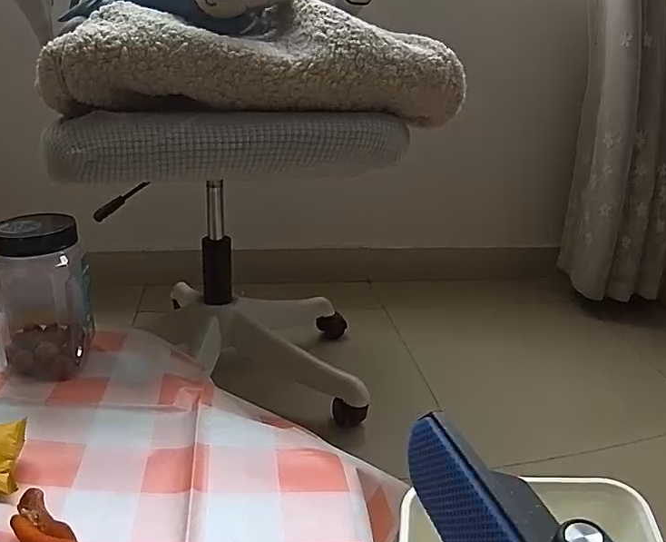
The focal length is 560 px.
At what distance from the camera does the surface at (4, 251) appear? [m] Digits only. 0.482
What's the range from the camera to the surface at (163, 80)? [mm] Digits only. 607
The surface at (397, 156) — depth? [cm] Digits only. 73.6
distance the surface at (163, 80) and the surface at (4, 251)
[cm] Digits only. 27.3
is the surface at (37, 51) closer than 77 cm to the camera no
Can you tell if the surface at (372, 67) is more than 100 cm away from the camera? no
